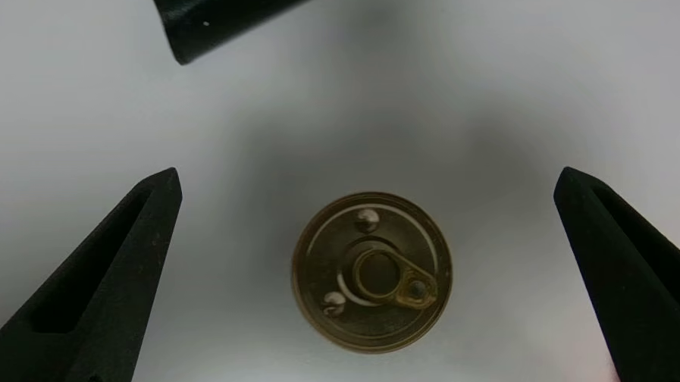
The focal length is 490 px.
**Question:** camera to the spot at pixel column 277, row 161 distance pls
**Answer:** 0.240m

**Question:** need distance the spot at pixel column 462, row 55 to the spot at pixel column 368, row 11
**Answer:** 0.052m

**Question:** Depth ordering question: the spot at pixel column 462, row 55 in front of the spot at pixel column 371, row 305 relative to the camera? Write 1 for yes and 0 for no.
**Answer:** 0

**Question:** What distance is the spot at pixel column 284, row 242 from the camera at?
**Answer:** 0.236m

